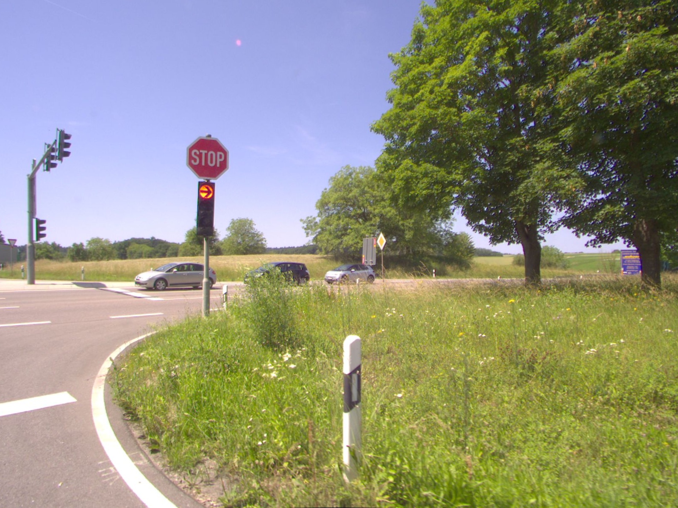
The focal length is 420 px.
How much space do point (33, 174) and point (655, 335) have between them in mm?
26181

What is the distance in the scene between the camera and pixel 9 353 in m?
7.08

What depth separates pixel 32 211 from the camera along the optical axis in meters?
21.7

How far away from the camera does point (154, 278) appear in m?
21.3

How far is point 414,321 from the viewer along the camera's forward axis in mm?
7359

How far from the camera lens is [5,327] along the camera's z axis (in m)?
9.86

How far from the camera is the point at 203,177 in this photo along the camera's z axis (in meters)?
9.19

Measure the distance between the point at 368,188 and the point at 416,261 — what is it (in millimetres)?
11668

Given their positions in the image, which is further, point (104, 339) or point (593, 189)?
point (593, 189)

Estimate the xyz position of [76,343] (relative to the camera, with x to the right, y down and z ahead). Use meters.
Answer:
(-5.14, 1.68, 8.06)

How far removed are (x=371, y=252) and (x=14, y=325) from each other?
3559 cm

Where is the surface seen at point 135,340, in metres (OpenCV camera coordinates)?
(-4.16, 1.69, 8.44)

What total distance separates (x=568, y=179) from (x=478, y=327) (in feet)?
23.7

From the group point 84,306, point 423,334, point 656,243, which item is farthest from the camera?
point 84,306

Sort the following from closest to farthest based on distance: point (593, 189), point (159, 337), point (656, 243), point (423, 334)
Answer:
1. point (423, 334)
2. point (159, 337)
3. point (593, 189)
4. point (656, 243)

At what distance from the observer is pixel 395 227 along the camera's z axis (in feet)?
173

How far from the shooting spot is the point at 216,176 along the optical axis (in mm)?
9295

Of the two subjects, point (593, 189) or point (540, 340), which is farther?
point (593, 189)

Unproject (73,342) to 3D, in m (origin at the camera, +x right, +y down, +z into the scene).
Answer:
(-5.24, 1.68, 8.13)

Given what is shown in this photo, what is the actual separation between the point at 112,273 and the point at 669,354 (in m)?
36.2

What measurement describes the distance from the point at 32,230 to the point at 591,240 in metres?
26.0

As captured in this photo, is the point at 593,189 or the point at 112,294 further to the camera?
the point at 112,294

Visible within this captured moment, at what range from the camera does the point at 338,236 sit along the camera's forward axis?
50043mm
